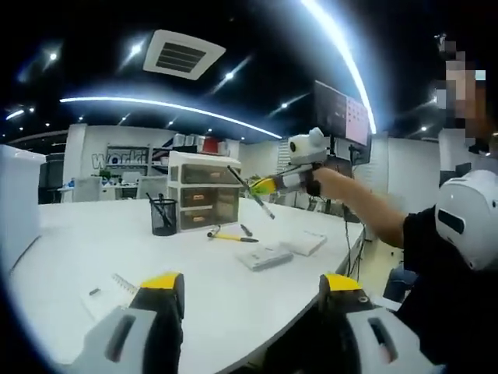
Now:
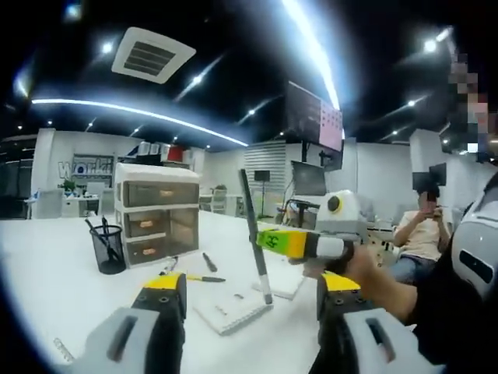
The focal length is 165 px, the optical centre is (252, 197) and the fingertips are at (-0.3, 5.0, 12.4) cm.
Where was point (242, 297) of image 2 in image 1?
[271, 249]
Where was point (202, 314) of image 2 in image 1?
[240, 258]
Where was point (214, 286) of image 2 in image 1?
[249, 244]
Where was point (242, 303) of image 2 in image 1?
[271, 253]
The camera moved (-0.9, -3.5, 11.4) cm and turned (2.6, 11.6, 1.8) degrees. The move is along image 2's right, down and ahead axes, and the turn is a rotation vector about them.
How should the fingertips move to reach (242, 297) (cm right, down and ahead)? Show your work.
Same point in image 1: (271, 249)
Lens distortion: too large to triangulate
Estimated depth ≈ 24.7 cm
Right of the camera ≈ -1.7 cm
Down from the camera ≈ 17.2 cm
Offset = (right, down, depth) − fingertips = (-1.7, 17.2, 24.7) − (-0.3, 5.0, 12.4) = (-1.4, 12.2, 12.3) cm
If I closed now, would that point be between the fingertips? no
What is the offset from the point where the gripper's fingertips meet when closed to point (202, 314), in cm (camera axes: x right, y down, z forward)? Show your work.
Same point in image 1: (240, 258)
Lens distortion: too large to triangulate
Estimated depth ≈ 19.5 cm
Right of the camera ≈ -7.5 cm
Down from the camera ≈ 17.6 cm
Offset = (right, down, depth) − fingertips = (-7.5, 17.6, 19.5) − (-0.3, 5.0, 12.4) = (-7.2, 12.6, 7.1) cm
If I closed now, would that point be between the fingertips? no
